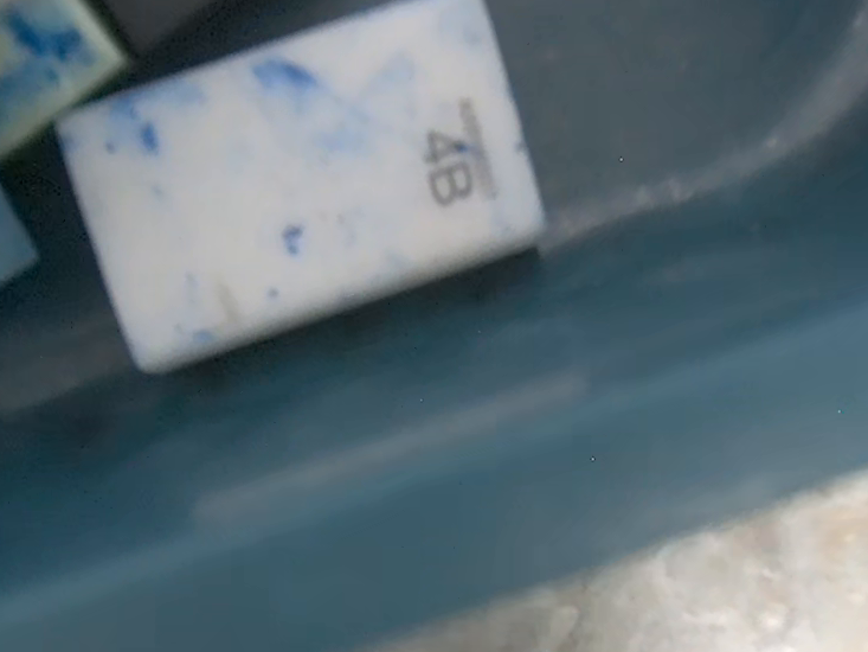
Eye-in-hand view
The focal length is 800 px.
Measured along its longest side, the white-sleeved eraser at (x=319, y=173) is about 1.7 inches.
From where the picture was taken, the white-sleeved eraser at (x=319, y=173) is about 3.1 inches away.
